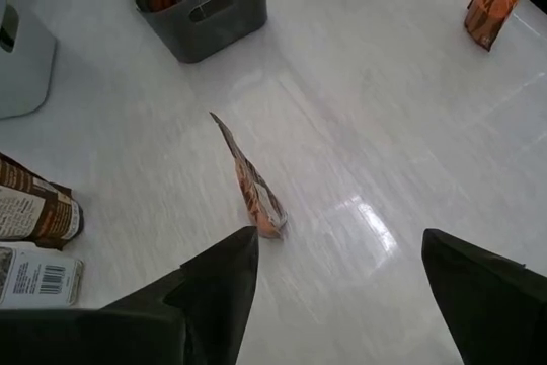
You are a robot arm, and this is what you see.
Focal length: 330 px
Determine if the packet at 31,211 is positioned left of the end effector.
yep

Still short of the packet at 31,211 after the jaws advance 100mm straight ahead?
yep

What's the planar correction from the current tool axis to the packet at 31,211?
251mm left, 64mm down

